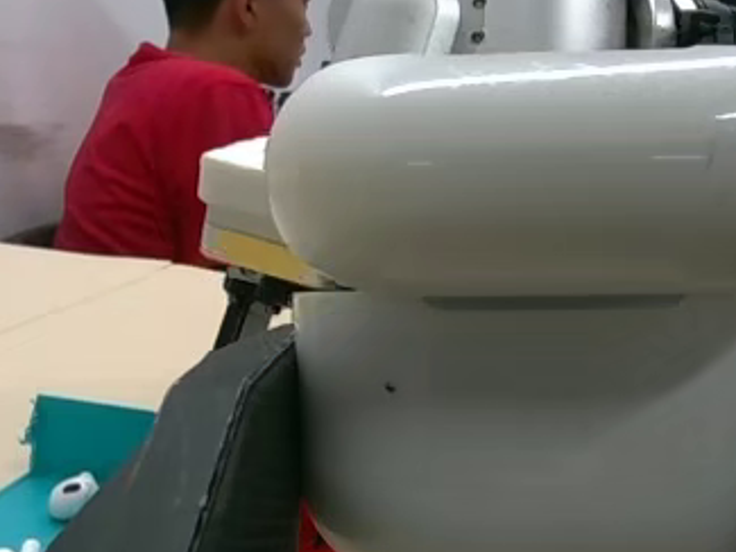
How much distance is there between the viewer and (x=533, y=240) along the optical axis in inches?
2.92

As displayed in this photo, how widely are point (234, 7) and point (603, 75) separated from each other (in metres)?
1.086

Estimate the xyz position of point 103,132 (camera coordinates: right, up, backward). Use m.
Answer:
(-0.307, 0.166, -1.068)

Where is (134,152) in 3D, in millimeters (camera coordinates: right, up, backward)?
(-266, 140, -1050)

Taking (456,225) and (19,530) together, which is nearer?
(456,225)

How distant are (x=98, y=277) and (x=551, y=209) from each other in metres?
0.724

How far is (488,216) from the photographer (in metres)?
0.074

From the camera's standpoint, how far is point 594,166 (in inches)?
2.81

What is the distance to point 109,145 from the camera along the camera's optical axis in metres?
1.057

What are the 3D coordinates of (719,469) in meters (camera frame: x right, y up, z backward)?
(0.032, -0.018, -0.079)

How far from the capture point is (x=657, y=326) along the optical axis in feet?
0.266

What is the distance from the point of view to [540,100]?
0.239 ft

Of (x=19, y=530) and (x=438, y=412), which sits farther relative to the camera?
(x=19, y=530)

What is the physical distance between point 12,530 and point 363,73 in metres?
0.301

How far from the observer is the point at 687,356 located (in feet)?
0.265

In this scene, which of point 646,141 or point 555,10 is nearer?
point 646,141

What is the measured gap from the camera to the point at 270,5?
3.653 ft

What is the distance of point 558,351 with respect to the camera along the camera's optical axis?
0.272 feet

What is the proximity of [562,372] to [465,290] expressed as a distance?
0.041 feet

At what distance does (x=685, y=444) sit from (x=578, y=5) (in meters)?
0.249
